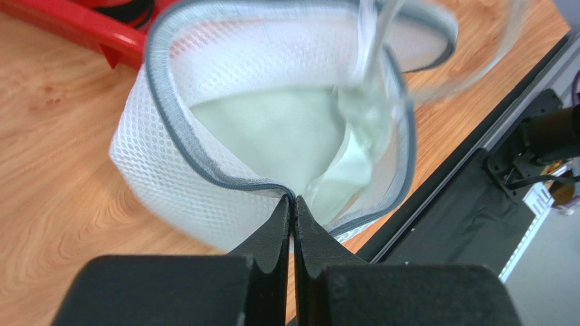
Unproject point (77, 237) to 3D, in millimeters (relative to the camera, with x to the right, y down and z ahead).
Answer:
(-166, 55, 224)

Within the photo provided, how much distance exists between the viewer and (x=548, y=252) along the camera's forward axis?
37.8cm

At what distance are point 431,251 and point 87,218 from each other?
331mm

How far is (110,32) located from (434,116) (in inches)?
13.46

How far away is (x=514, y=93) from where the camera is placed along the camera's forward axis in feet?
1.388

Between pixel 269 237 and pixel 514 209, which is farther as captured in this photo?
pixel 514 209

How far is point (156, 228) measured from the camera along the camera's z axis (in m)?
0.242

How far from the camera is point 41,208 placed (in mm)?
220

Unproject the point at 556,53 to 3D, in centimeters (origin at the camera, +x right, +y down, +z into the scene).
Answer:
(43.1, -18.5, 47.8)

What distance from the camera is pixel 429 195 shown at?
340 mm

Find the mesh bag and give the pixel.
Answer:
[170, 183]

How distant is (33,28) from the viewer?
24.0cm

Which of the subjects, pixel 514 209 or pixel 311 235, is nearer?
pixel 311 235

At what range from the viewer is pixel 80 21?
180 mm

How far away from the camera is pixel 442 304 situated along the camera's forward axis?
0.031m

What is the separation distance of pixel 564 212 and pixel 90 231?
0.557m

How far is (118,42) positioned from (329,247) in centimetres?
18.9

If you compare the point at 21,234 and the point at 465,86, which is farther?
the point at 465,86
